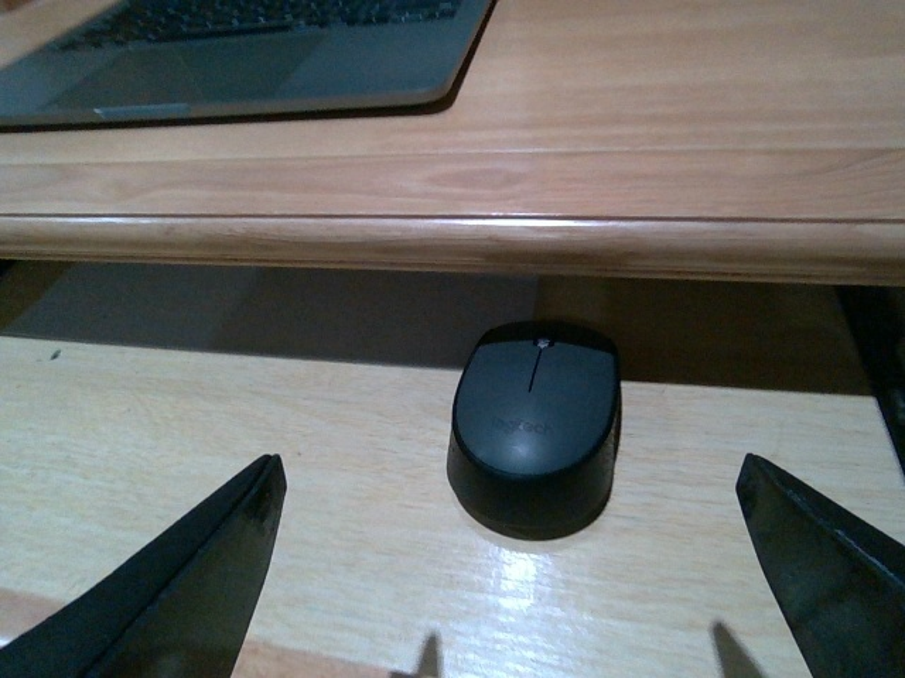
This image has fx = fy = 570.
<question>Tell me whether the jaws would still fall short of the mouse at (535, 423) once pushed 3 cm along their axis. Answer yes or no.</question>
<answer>Yes.</answer>
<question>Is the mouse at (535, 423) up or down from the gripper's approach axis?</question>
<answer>Down.</answer>
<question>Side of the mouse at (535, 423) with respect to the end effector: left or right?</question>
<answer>Right.</answer>
